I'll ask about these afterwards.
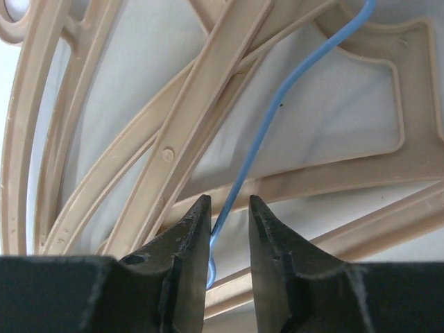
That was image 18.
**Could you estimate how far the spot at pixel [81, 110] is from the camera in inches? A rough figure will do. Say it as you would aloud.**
eight inches

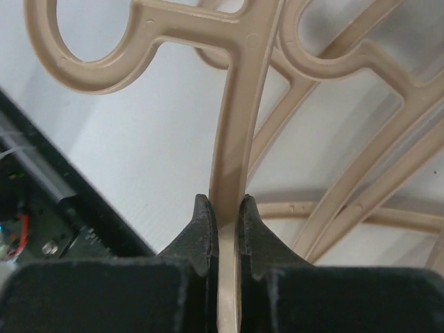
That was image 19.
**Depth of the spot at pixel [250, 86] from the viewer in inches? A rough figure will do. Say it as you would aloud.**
five inches

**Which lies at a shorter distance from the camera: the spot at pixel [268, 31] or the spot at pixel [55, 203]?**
the spot at pixel [268, 31]

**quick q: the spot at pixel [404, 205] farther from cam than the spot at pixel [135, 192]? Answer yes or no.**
no

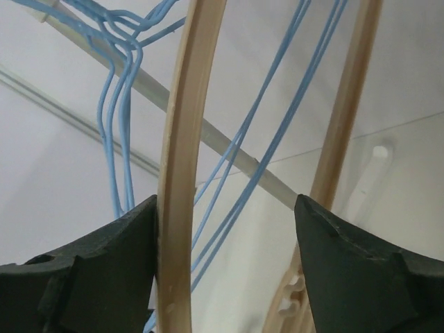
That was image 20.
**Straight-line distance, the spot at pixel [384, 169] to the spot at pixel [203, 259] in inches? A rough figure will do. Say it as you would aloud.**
nineteen inches

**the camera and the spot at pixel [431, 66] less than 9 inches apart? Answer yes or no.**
no

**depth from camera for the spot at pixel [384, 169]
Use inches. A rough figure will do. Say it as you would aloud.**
twenty inches

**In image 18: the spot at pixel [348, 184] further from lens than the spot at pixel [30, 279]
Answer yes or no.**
yes

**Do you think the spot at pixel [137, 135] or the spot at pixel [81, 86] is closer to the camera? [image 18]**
the spot at pixel [137, 135]

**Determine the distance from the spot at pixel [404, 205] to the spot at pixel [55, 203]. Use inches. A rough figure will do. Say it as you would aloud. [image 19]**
fourteen inches

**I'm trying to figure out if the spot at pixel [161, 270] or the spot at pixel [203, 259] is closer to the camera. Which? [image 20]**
the spot at pixel [161, 270]

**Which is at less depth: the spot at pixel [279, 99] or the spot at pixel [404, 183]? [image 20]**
the spot at pixel [404, 183]

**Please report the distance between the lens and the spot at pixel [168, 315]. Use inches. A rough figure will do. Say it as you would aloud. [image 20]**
five inches

